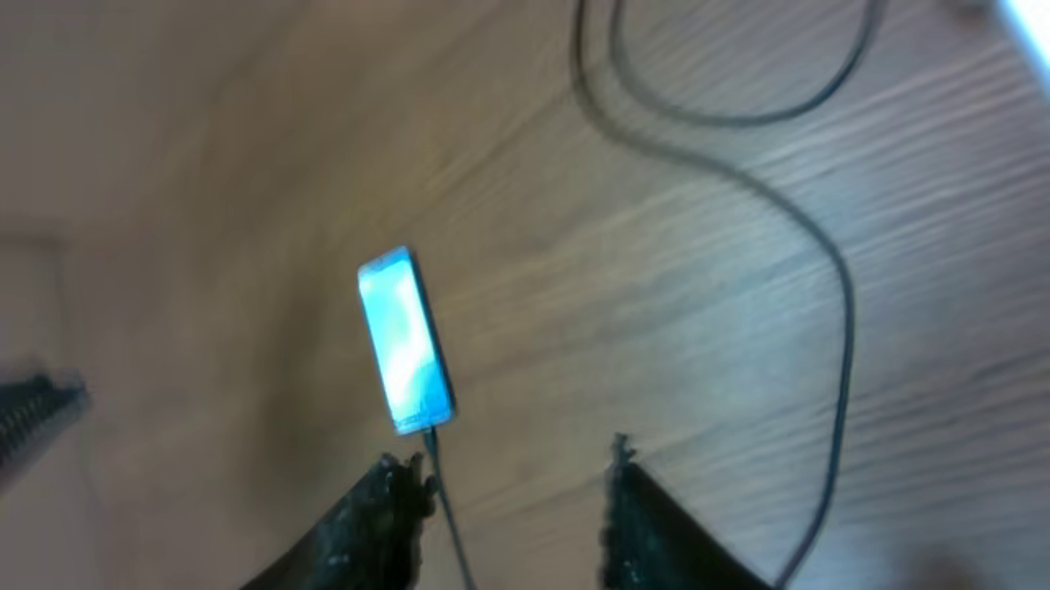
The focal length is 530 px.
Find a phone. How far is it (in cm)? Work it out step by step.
Pixel: (414, 377)
Edges: (380, 256), (427, 427)
Size in the image = √((427 − 380)² + (427 − 256)²) = 177 px
Physical size ≈ 17.1 cm
Depth = focal length × physical size / size in the image = 530 × 17.1 / 177 = 51.2 cm
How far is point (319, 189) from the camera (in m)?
0.572
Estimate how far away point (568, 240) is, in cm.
42.0
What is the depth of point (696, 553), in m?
0.061
